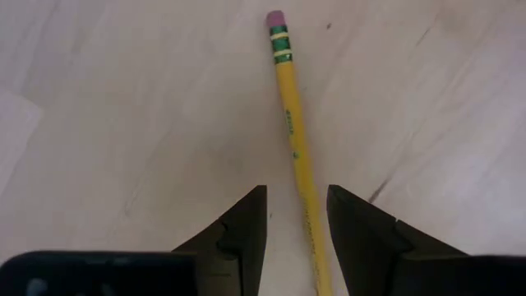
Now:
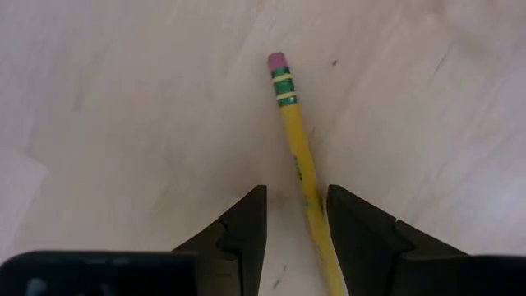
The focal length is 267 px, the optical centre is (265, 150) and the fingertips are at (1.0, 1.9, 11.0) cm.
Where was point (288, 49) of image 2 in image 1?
[286, 9]
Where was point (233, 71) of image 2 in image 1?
[233, 28]
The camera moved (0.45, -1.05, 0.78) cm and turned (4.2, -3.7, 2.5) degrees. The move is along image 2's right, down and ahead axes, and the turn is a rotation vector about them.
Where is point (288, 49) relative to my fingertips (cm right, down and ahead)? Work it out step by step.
Same point in image 1: (286, 9)
Lens distortion: small
Without the rotation = (286, 9) rotated by (-4.2, 3.7, -2.5) degrees = (297, 31)
Parallax in y = 31 - 49 = -18 px
Pixels from centre = 31 - 150 = -119 px
Depth = (focal length * move down - pixels from centre * move ahead) / parallax = (267 * (-1.05) - (-119) * 0.78) / (-18) = (-280.35 - (-92.82)) / (-18) = -187.53 / (-18) = 10.4 cm
Right of the camera = (x - centre x) * depth / focal length = (288 - 265) * 10.4 / 267 = 0.9 cm
Down from the camera = (y - centre y) * depth / focal length = (49 - 150) * 10.4 / 267 = -3.9 cm
Offset = (right, down, depth) - fingertips = (0.9, -3.9, 10.4) - (1.0, 1.9, 11.0) = (-0.1, -5.8, -0.6) cm
Would closing now pinch that exact spot? no
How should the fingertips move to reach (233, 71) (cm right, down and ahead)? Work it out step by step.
Same point in image 1: (233, 28)
Lens distortion: small, but there's too little parallax to triangulate reliably
Depth by eye ≈ 10.4 cm
Right of the camera = (x - centre x) * depth / focal length = (233 - 265) * 10.4 / 267 = -1.2 cm
Down from the camera = (y - centre y) * depth / focal length = (71 - 150) * 10.4 / 267 = -3.1 cm
Offset = (right, down, depth) - fingertips = (-1.2, -3.1, 10.4) - (1.0, 1.9, 11.0) = (-2.2, -5.0, -0.6) cm
Would closing now pinch that exact spot? no
